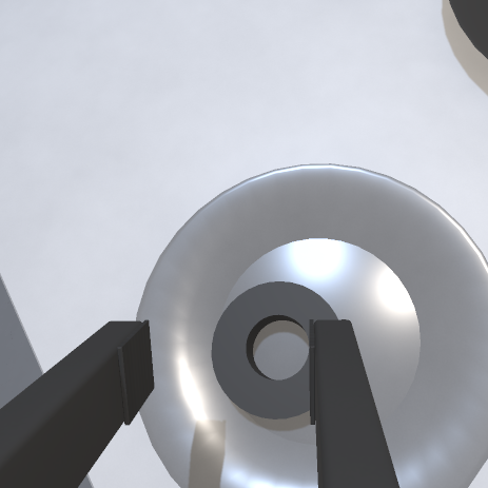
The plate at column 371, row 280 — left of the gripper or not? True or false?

false

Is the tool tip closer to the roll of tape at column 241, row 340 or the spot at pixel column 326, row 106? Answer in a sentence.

If you compare the roll of tape and the spot at pixel column 326, row 106, the one nearest the gripper jaws is the roll of tape.

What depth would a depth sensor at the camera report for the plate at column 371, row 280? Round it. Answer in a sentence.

Relative to the camera, the plate at column 371, row 280 sits at a depth of 23 cm.

